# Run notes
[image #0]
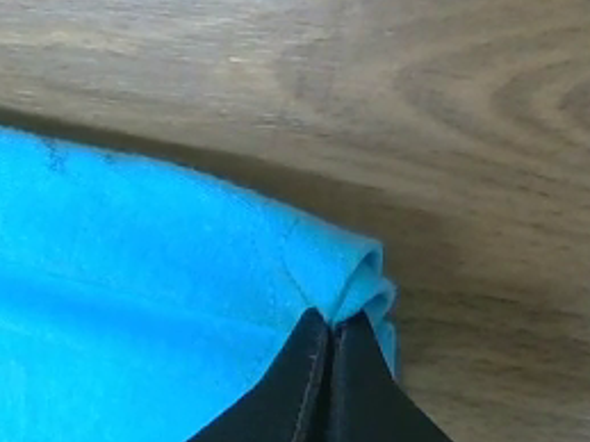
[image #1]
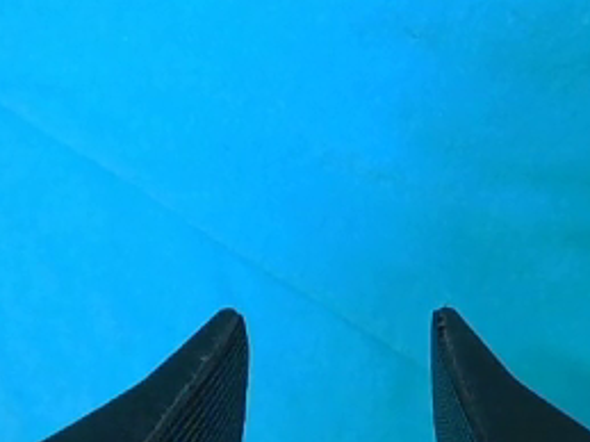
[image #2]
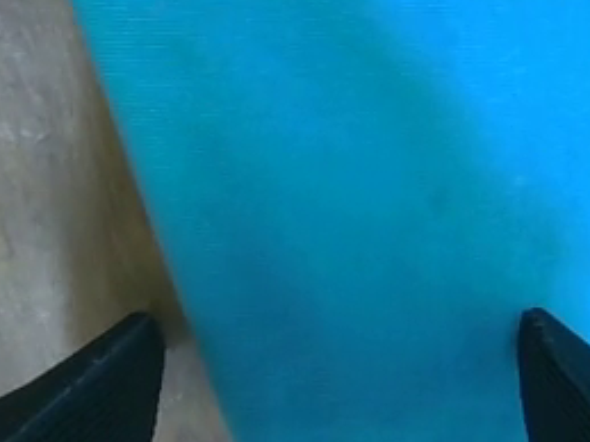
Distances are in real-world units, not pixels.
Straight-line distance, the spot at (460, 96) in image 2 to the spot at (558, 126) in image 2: 1.7 cm.
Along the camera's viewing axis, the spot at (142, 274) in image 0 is 16.6 cm out.
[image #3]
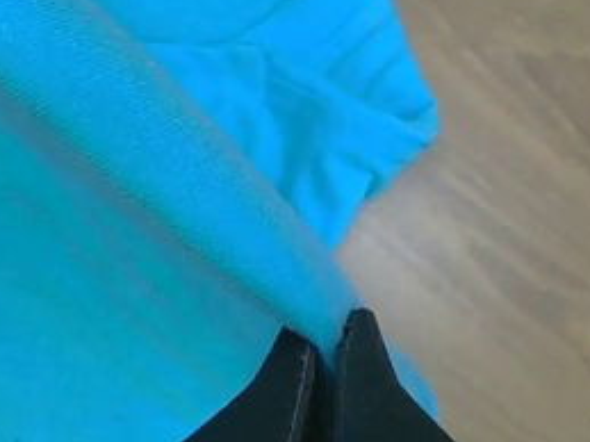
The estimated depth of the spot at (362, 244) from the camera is 28.5 cm.
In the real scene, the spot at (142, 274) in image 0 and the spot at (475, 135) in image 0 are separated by 6.5 cm, point to point.
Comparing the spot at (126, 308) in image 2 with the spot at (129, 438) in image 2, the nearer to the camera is the spot at (129, 438) in image 2.
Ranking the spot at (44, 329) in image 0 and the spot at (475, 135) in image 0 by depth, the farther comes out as the spot at (44, 329) in image 0.
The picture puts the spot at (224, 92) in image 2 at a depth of 13.7 cm.
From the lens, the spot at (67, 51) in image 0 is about 17.1 cm away.
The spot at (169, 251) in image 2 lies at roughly 14.7 cm from the camera.
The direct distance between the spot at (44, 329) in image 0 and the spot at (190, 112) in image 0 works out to 5.2 cm.
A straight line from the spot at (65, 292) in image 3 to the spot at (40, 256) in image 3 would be 1.1 cm long.
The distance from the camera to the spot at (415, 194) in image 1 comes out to 22.3 cm.
